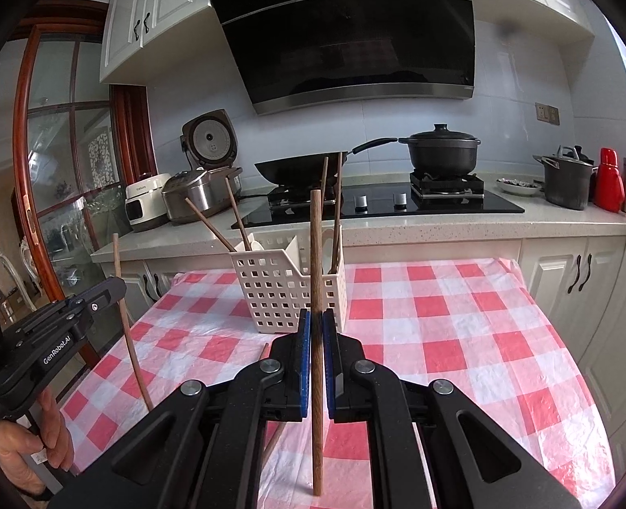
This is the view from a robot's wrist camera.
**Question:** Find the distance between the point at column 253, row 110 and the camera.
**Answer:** Judging by eye, the point at column 253, row 110 is 1.013 m from the camera.

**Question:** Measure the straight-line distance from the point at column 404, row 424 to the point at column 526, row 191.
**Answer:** distance from the point at column 404, row 424 to the point at column 526, row 191 is roughly 0.949 m

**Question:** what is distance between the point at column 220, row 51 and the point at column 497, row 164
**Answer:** The straight-line distance between the point at column 220, row 51 and the point at column 497, row 164 is 1.449 m.

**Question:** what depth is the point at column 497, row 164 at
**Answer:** From the viewpoint of this photo, the point at column 497, row 164 is 0.885 m away.

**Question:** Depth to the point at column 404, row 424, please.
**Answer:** Seen from the camera, the point at column 404, row 424 lies at a depth of 0.050 m.

